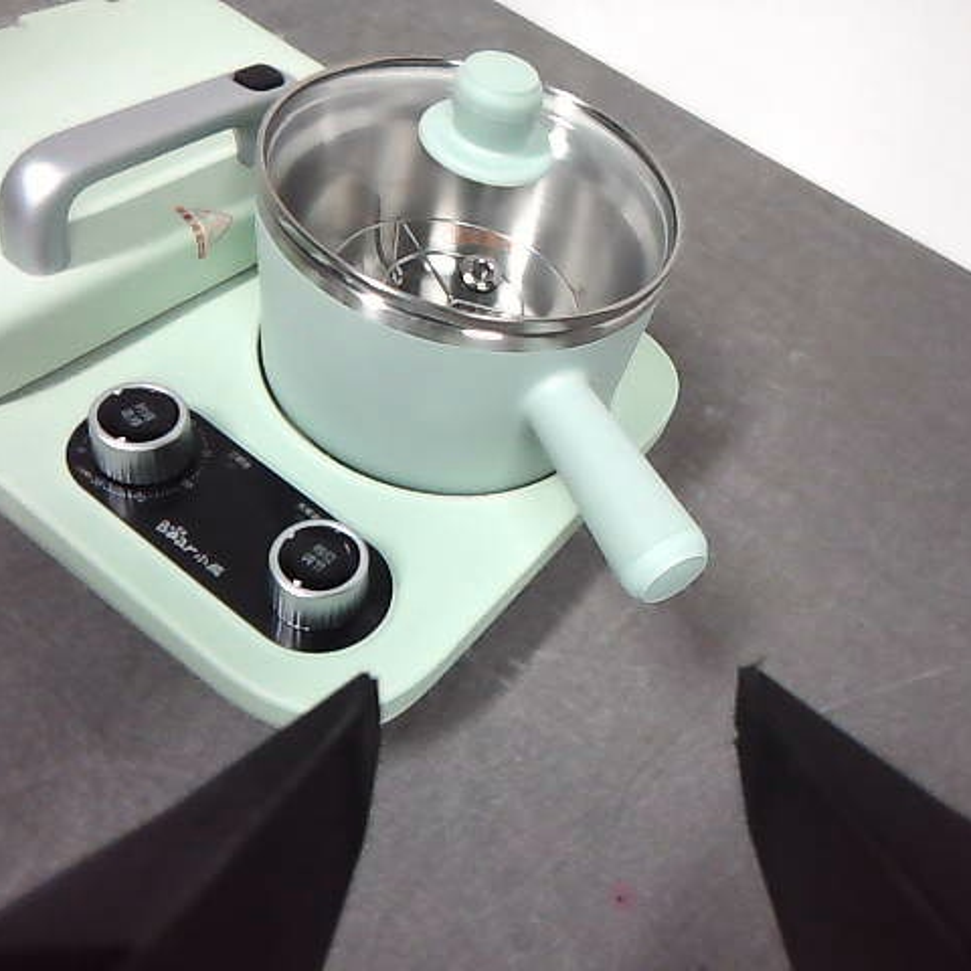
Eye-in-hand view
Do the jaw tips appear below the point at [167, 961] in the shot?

no

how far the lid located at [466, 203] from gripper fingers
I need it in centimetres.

around 27.1 centimetres

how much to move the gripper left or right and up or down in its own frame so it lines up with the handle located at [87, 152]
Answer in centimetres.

left 16.6 centimetres / up 6.4 centimetres

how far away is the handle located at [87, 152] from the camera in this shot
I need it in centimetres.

around 32.4 centimetres

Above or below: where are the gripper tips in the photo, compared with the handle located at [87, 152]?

below

